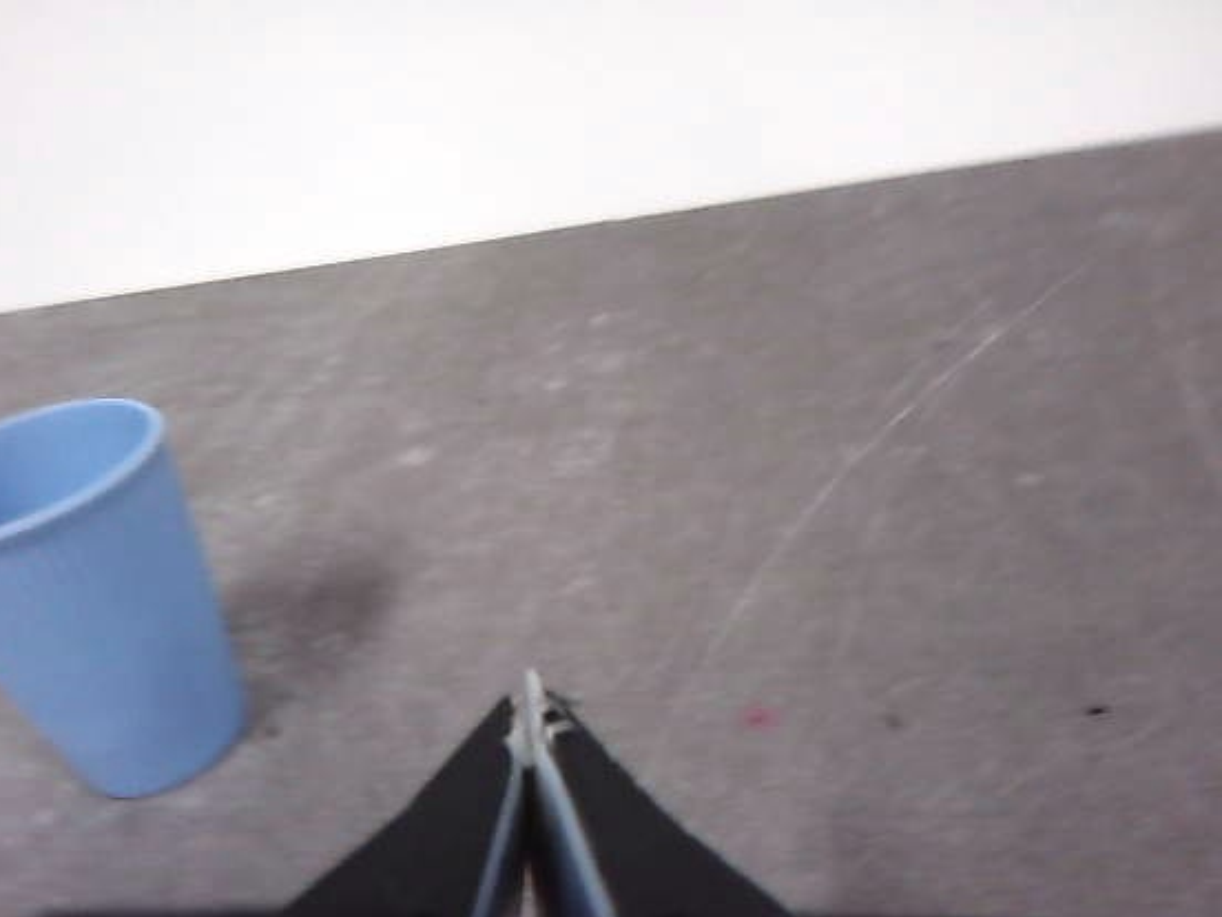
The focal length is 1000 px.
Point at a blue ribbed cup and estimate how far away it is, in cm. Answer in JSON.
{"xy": [43, 537], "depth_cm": 25.8}
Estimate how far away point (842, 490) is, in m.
0.38
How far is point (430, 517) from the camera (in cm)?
43.0
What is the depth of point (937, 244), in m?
0.57
